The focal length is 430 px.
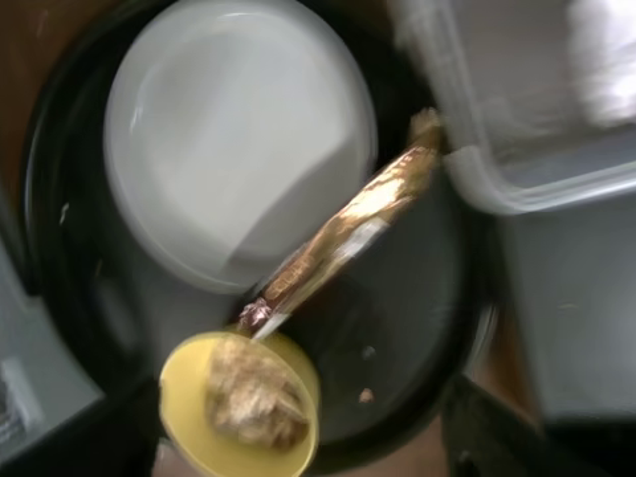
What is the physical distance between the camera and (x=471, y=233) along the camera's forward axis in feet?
0.846

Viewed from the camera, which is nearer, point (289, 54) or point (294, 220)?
point (289, 54)

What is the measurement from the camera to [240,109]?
288 mm

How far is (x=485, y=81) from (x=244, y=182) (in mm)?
164

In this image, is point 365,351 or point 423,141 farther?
point 365,351

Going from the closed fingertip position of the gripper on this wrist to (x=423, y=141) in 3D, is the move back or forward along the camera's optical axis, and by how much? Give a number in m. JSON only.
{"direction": "forward", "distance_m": 0.156}

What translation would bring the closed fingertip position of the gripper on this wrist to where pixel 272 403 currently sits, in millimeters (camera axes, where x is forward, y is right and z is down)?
(216, -29, 85)

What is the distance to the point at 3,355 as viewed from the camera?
0.328 meters

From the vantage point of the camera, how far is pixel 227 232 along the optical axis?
31.5 cm

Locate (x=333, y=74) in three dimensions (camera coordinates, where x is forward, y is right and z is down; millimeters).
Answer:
(261, 9, -99)

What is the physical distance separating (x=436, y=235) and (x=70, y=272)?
309 mm

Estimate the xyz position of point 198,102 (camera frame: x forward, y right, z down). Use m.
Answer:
(0.295, -0.084, -0.095)

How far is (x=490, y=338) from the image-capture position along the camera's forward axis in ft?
0.895

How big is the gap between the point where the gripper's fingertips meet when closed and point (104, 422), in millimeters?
41

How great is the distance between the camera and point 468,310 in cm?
27.1

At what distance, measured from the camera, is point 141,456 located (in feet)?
0.271

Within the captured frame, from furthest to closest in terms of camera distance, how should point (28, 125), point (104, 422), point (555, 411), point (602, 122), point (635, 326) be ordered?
1. point (28, 125)
2. point (555, 411)
3. point (635, 326)
4. point (602, 122)
5. point (104, 422)

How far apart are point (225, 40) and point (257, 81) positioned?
33 millimetres

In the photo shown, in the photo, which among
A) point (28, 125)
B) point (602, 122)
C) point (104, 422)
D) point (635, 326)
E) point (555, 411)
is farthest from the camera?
point (28, 125)

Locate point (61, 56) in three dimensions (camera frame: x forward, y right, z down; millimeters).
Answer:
(300, -186, -132)

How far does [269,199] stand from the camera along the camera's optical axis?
0.980 ft

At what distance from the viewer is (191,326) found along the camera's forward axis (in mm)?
347

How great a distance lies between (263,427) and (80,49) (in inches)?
11.96

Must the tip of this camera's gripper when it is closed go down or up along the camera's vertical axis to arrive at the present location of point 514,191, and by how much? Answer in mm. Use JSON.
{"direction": "up", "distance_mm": 52}

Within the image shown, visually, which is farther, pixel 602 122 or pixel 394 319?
pixel 394 319

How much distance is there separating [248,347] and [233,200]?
109 millimetres

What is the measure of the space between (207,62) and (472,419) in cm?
27.5
